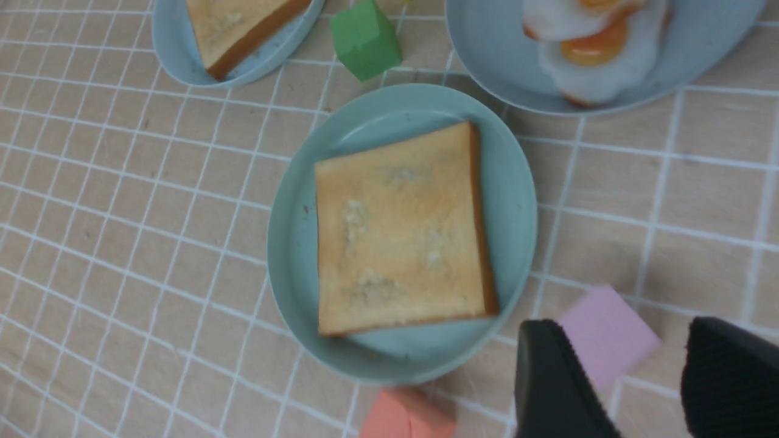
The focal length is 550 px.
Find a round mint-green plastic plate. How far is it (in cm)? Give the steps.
Pixel: (393, 356)
Edges: (340, 373), (464, 94)
Size in pixels = sqrt((464 - 340)^2 + (373 - 94)^2) = 305 px
True size ≈ 19.1 cm
Depth = focal length * true size / size in pixels = 550 * 19.1 / 305 = 34.4 cm
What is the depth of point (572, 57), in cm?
33.6
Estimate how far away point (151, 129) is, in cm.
50.9
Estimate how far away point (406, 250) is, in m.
0.340
